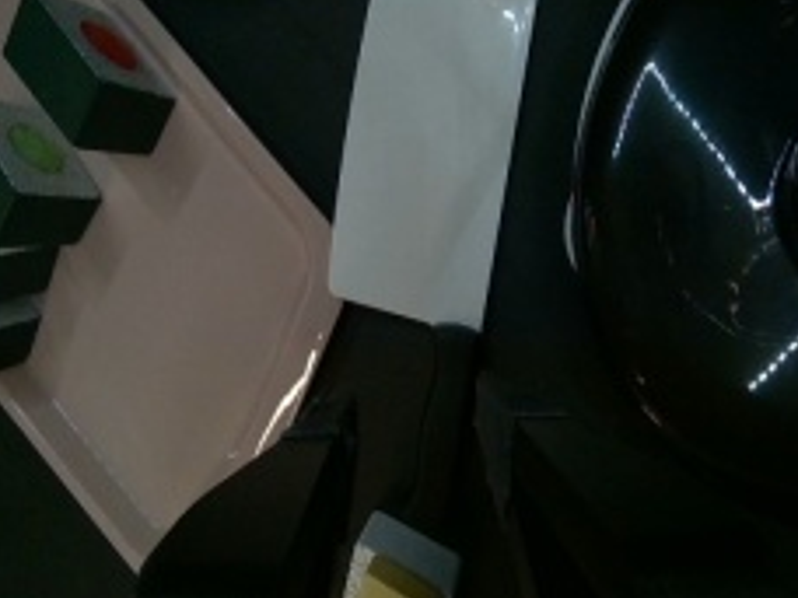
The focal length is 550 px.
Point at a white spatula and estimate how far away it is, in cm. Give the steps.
Location: (428, 110)
Edges: (353, 86), (516, 114)
Apparent span = sqrt((516 - 353)^2 + (114 - 86)^2) = 165 px
True span ≈ 5.4 cm
Depth = focal length * true span / apparent span = 550 * 5.4 / 165 = 18.0 cm
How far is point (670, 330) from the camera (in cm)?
16.1
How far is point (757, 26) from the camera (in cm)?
14.4
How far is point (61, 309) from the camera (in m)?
0.241
